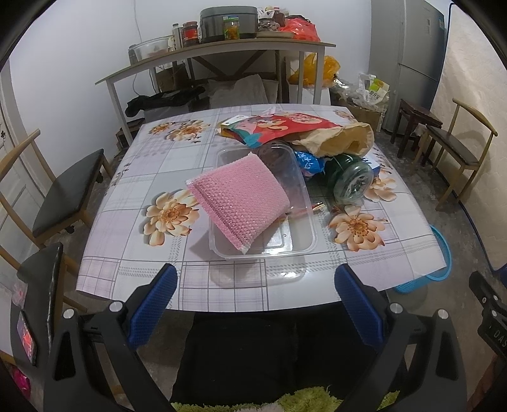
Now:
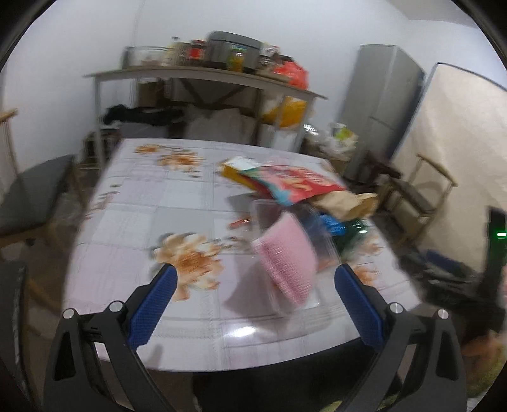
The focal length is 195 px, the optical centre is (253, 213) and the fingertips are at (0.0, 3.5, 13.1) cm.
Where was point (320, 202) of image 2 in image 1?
[301, 141]
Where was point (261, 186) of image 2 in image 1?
[237, 135]
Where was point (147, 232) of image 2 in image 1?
[145, 195]
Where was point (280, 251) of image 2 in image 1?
[215, 190]
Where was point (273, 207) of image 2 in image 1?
[245, 152]
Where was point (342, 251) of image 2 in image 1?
[332, 192]
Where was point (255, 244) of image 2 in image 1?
[189, 185]
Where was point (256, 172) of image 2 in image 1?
[237, 124]
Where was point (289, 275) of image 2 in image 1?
[225, 214]
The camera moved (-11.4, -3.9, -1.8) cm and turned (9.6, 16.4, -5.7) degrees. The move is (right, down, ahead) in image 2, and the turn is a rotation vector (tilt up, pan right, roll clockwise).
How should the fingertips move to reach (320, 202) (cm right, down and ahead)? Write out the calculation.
Same point in image 1: (301, 141)
Lens distortion: small
Without the rotation = (301, 141) rotated by (-9.6, -16.4, 5.7) degrees = (248, 180)
Disparity in x = 248 - 320 = -72 px
Pixels from centre = 248 - 253 = -5 px
Depth = (focal length * move right - pixels from centre * move ahead) / disparity = (195 * (-11.4) - (-5) * (-1.8)) / (-72) = (-2223 - 9) / (-72) = -2232 / (-72) = 31.0 cm
Right of the camera ≈ 11.1 cm
Down from the camera ≈ -1.8 cm
Offset = (right, down, depth) - fingertips = (11.1, -1.8, 31.0) - (0.0, 3.5, 13.1) = (11.1, -5.3, 17.9) cm
Is that point where the fingertips would close? no
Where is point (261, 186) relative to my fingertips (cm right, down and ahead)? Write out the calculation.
Same point in image 1: (237, 135)
Lens distortion: small
Without the rotation = (237, 135) rotated by (-9.6, -16.4, 5.7) degrees = (187, 164)
Disparity in x = 187 - 261 = -74 px
Pixels from centre = 187 - 253 = -66 px
Depth = (focal length * move right - pixels from centre * move ahead) / disparity = (195 * (-11.4) - (-66) * (-1.8)) / (-74) = (-2223 - 118.8) / (-74) = -2341.8 / (-74) = 31.6 cm
Right of the camera = (x - centre x) * depth / focal length = (261 - 253) * 31.6 / 195 = 1.3 cm
Down from the camera = (y - centre y) * depth / focal length = (186 - 213) * 31.6 / 195 = -4.4 cm
Offset = (right, down, depth) - fingertips = (1.3, -4.4, 31.6) - (0.0, 3.5, 13.1) = (1.3, -7.9, 18.5) cm
Is that point where the fingertips would close? no
